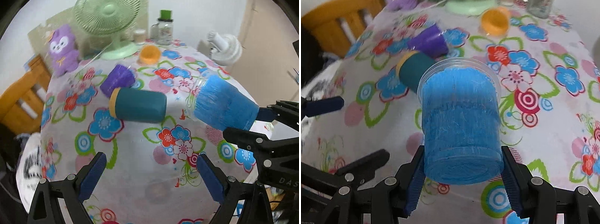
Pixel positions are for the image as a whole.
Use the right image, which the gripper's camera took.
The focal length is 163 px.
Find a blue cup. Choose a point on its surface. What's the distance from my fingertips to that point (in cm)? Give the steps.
Where the fingertips would meet: pixel (464, 153), depth ≈ 12.9 cm
Blue cup: pixel (461, 123), depth ≈ 9.5 cm
Ahead = object depth − fingertip depth = 9.5 − 12.9 = -3.4 cm
Right of the fingertips ≈ -0.3 cm
Down from the fingertips ≈ -2.8 cm
Distance = √(ahead² + right² + down²) = √((-3.4)² + (-0.3)² + (-2.8)²) = 4.4 cm
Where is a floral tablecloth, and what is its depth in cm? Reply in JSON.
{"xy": [557, 97], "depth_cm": 27.7}
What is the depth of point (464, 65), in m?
0.122
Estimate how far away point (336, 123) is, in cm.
26.4
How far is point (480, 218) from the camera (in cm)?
18.6
